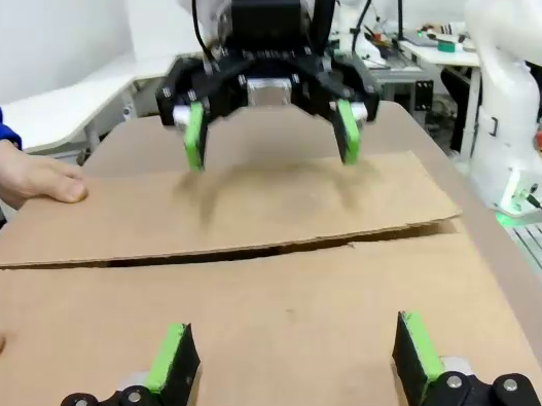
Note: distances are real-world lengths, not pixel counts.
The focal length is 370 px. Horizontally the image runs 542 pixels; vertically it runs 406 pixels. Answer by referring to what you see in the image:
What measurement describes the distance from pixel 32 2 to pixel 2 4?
0.857 feet

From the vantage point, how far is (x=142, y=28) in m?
1.710

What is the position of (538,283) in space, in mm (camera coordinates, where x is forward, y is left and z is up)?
(300, -268, -78)

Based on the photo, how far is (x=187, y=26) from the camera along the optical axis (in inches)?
67.19

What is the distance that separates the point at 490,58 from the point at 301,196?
20.23 inches

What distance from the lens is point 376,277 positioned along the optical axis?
0.192 metres

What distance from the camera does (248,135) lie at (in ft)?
2.014

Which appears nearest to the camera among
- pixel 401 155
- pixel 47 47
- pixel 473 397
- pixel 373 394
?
pixel 473 397

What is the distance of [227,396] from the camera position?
0.141 m

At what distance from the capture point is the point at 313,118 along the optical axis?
2.174ft

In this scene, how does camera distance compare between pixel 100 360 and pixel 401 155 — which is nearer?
pixel 100 360

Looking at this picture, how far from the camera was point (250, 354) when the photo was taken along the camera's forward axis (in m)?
0.158

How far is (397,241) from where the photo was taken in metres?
0.218

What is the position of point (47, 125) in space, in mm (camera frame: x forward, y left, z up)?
(806, 557, 197)

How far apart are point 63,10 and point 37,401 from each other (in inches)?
91.52

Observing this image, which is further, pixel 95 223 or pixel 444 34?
pixel 444 34

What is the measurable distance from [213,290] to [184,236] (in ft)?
0.167

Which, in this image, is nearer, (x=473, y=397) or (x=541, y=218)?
(x=473, y=397)

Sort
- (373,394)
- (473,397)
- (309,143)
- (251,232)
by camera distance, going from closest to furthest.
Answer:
(473,397)
(373,394)
(251,232)
(309,143)

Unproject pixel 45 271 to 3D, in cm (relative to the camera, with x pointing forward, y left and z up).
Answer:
(21.3, 14.9, -4.5)

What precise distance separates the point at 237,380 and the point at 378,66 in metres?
1.577

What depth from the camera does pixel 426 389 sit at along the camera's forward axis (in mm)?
97

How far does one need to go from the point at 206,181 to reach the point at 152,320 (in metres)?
0.131
